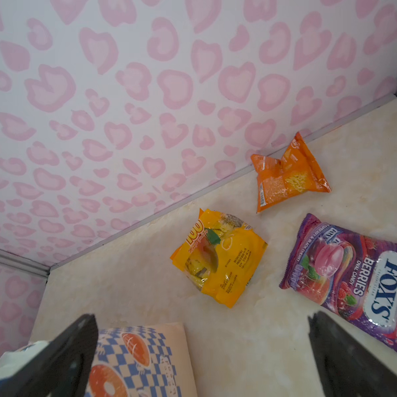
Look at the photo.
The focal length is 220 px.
> Please say if the yellow packet at [220, 261] is on the left or right of the tool.
right
> What forward distance along the gripper's pointing direction separates the fingertips from the orange packet at [288, 175], in mm? A rough figure will do.
339
> How far off are the gripper fingertips from the berry packet at [367, 278], in mm? A rough figure will do.
324
> Determine the left-right offset of the orange packet at [288, 175] from the fingertips. Report lengths in mm. A rough figure will do. Positive means right.
+172
